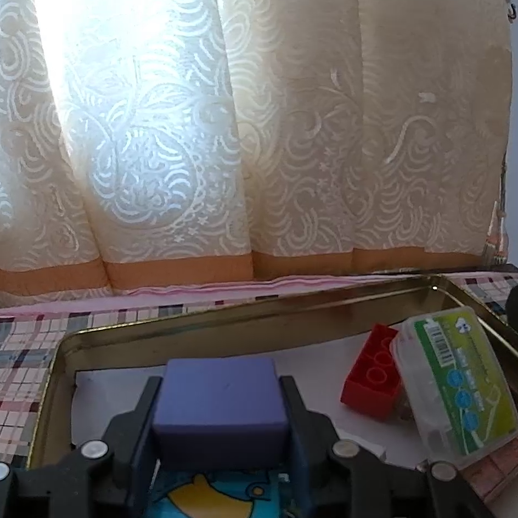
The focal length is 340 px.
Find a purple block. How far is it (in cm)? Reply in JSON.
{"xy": [219, 418], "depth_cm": 9.2}
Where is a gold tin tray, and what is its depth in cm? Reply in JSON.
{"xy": [307, 319], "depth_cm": 22.6}
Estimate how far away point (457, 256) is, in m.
0.334
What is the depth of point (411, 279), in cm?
23.1
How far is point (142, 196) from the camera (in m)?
0.267
